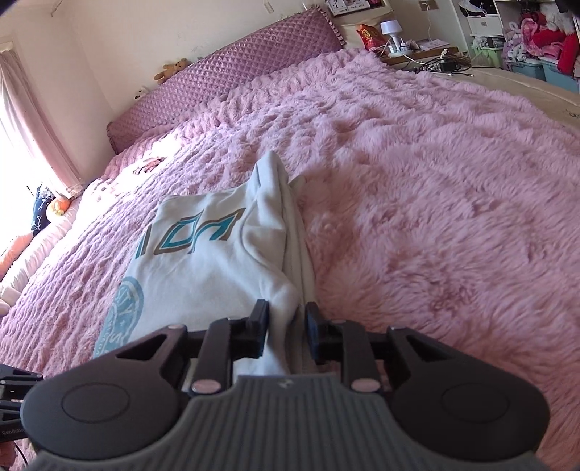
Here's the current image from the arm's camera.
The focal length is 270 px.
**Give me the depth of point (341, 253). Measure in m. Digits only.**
0.202

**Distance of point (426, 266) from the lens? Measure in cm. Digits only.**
15.0

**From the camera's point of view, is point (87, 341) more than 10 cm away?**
Yes.

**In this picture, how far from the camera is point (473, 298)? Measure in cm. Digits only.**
11.6

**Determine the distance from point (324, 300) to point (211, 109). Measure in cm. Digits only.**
173.9

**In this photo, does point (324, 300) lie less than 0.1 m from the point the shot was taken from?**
No.

